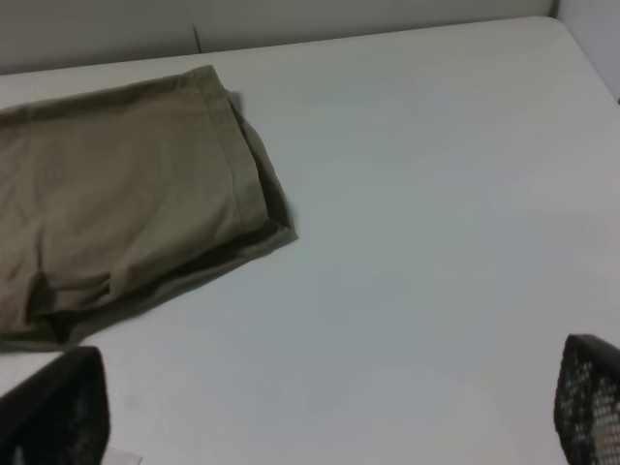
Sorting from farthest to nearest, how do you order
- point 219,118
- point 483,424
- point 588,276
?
point 219,118, point 588,276, point 483,424

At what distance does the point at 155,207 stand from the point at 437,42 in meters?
0.41

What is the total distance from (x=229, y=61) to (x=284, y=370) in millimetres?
430

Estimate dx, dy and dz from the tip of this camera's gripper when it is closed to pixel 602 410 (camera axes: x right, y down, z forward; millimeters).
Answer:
(50, 2, -12)

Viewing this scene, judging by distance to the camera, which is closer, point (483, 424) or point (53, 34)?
point (483, 424)

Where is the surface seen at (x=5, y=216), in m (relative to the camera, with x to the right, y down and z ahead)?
(-0.294, -0.016, 0.572)

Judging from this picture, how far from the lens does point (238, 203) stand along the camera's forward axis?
1.772ft

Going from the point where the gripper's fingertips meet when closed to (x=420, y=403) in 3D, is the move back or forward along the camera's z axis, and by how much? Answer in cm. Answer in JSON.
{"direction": "forward", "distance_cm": 31.3}

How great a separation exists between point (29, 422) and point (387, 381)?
1.221 ft

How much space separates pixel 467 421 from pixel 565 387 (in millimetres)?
324

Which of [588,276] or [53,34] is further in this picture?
[53,34]

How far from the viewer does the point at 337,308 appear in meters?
0.49

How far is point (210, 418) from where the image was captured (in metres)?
0.44

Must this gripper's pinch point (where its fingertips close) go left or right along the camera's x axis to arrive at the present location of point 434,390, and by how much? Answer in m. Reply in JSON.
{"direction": "right", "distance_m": 0.088}

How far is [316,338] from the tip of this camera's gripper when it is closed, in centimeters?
35.7

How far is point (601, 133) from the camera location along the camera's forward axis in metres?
0.61

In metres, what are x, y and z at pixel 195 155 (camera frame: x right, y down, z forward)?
(-0.119, -0.079, 0.602)

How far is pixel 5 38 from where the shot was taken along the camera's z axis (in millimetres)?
716

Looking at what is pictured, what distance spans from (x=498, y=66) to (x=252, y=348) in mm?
449

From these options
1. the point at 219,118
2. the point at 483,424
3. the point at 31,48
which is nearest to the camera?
the point at 483,424

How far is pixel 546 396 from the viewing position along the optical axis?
1.416 ft

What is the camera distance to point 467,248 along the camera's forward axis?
1.715ft

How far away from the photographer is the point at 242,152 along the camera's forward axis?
590mm

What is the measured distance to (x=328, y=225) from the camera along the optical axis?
0.55 metres

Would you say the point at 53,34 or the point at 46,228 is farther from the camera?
the point at 53,34

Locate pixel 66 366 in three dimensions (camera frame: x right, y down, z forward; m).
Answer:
(-0.047, 0.026, 0.114)

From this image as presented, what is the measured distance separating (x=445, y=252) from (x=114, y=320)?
289mm
